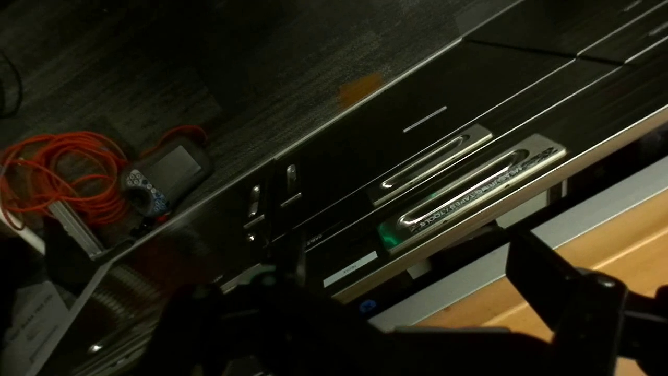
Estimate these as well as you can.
**Question:** Which one is closer up, the point at [36, 104] or the point at [365, 118]?
**Answer:** The point at [365, 118].

**Question:** please estimate depth for the point at [646, 187]
No need to be exact.
**Answer:** 354 millimetres.

**Question:** Please compute the straight-line distance between the point at [365, 118] and the point at [374, 104]. No need to be exact.
**Answer:** 72 millimetres.

**Question:** how far apart the point at [646, 187] and the point at [361, 21]
No need to be exact.
**Answer:** 914 millimetres.

**Question:** Does the point at [619, 248] lie farther from the camera than the point at [361, 21]? (yes/no)
**Answer:** No.

**Question:** What's the distance between the point at [120, 65] and the point at [619, 248]? No need to be exact.
**Answer:** 1199 millimetres.

